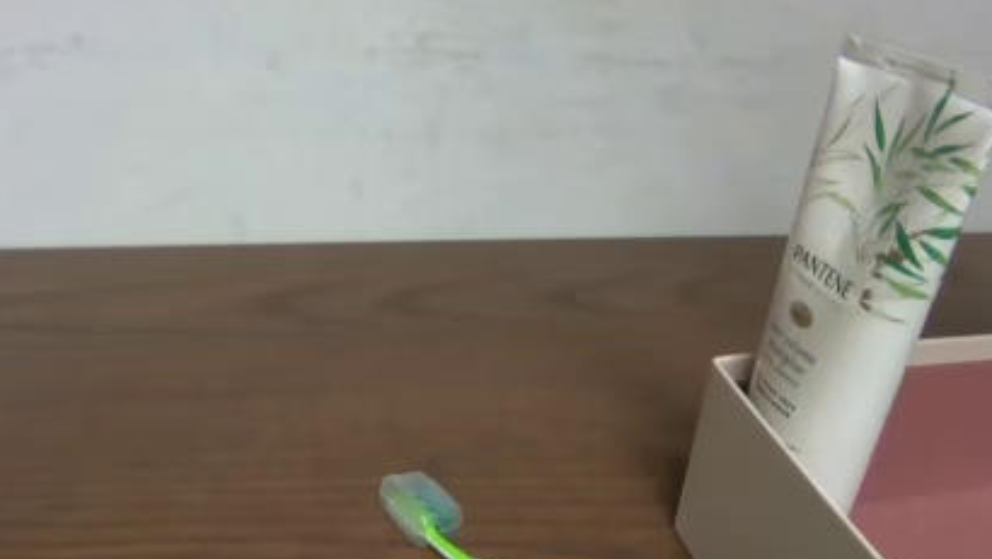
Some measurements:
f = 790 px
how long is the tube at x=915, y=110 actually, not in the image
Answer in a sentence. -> It's about 12.9 cm long.
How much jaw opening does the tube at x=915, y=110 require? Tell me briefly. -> 5.1 cm
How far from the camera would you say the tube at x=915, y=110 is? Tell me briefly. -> 22.8 cm, roughly.
